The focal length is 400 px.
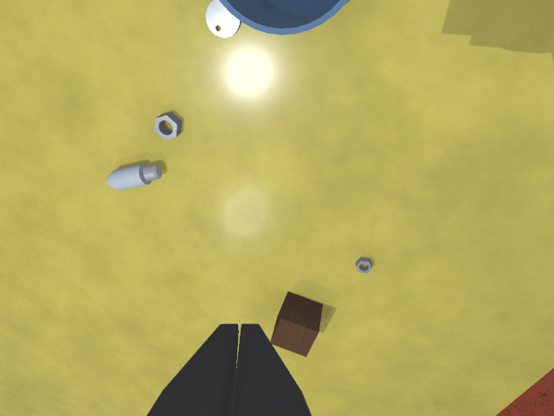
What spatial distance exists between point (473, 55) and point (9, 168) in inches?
16.70

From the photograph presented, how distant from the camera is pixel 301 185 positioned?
0.34m

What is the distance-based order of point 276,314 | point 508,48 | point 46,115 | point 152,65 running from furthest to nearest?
point 276,314, point 46,115, point 152,65, point 508,48

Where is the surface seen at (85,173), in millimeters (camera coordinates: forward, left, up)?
(379, 184, 33)

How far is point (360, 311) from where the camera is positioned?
1.297 feet

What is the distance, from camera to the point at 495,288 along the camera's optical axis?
1.152 feet

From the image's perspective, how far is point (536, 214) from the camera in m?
0.31

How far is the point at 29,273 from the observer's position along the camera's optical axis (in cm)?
46.7

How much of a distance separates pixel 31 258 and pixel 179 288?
0.18m

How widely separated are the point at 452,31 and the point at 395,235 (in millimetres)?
164

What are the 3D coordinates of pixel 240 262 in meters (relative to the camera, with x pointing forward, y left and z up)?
(0.395, 0.037, -0.054)

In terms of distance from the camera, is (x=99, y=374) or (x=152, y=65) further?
(x=99, y=374)

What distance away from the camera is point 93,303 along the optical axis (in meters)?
0.47

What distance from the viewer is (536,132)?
0.28m

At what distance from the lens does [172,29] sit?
29.7 centimetres

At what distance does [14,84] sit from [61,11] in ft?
0.28

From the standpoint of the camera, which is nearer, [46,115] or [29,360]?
[46,115]
